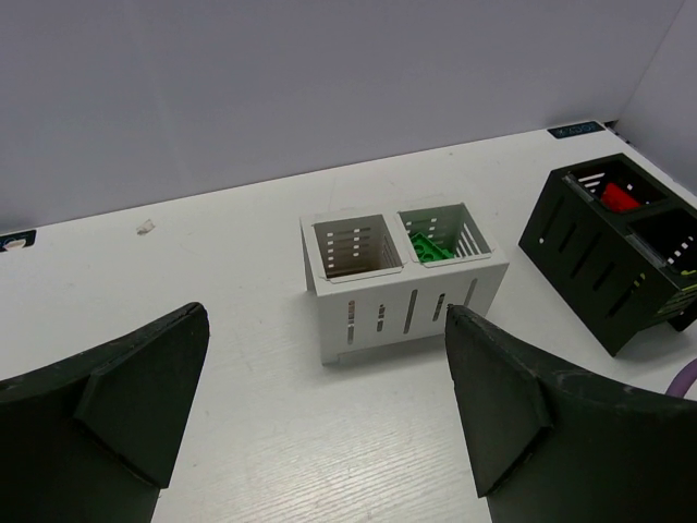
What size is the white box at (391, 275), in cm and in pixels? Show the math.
Physical size ≈ 18.8 cm
Edges: (313, 290), (502, 254)
Size in pixels = √((502 - 313)² + (290 - 254)²) = 192 px
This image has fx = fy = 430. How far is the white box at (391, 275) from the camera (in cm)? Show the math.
Depth = focal length × physical size / size in pixels = 430 × 18.8 / 192 = 42.1 cm
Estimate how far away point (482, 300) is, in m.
0.449
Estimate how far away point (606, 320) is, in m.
0.481
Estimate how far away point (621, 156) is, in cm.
51.7
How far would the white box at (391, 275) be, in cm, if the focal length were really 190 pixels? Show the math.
Depth = focal length × physical size / size in pixels = 190 × 18.8 / 192 = 18.6 cm
